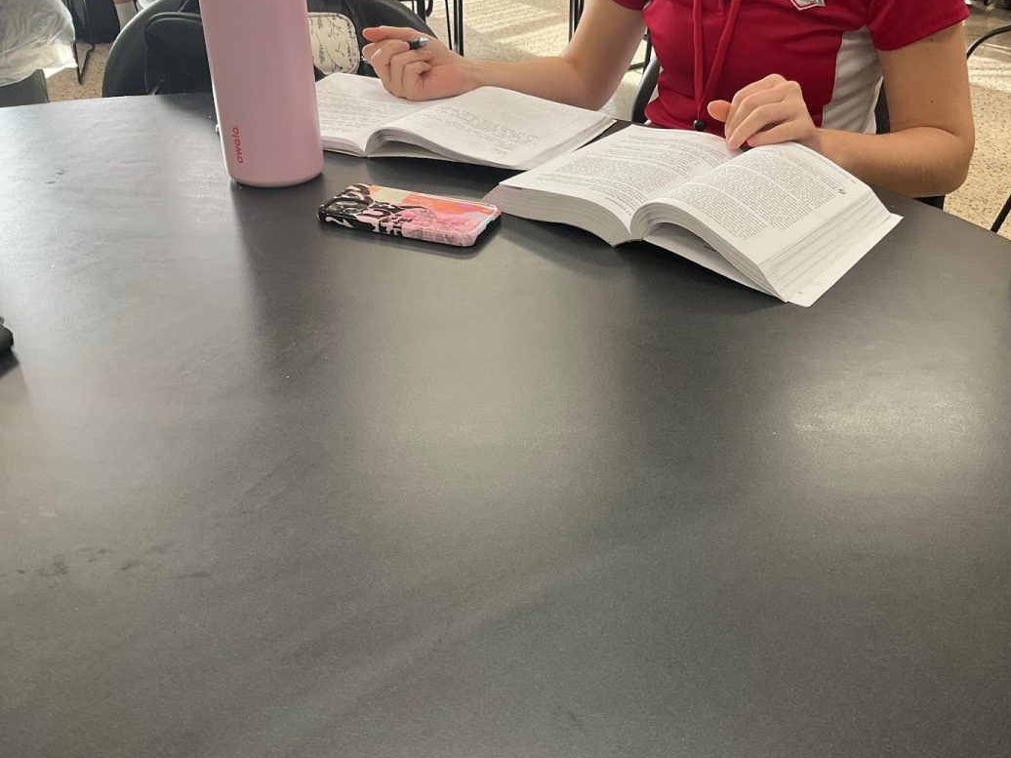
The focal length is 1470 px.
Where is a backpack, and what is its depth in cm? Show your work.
Location: (189, 45)
Opposite edges: (147, 55), (370, 21)
Apparent span = sqrt((370 - 147)**2 + (55 - 21)**2) = 226 px
True span ~ 25.1 cm
Distance from the camera = focal length * true span / apparent span = 1470 * 25.1 / 226 = 163.3 cm
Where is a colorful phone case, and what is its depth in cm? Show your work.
Location: (409, 214)
Opposite edges: (317, 209), (491, 223)
Apparent span = sqrt((491 - 317)**2 + (223 - 209)**2) = 175 px
True span ~ 15.0 cm
Distance from the camera = focal length * true span / apparent span = 1470 * 15.0 / 175 = 126.0 cm
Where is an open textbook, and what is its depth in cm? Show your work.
Location: (712, 207)
Opposite edges: (508, 179), (888, 231)
Apparent span = sqrt((888 - 508)**2 + (231 - 179)**2) = 384 px
True span ~ 33.1 cm
Distance from the camera = focal length * true span / apparent span = 1470 * 33.1 / 384 = 126.7 cm
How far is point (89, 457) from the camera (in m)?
0.983
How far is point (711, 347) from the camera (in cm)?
111.4
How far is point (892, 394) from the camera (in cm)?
107.2
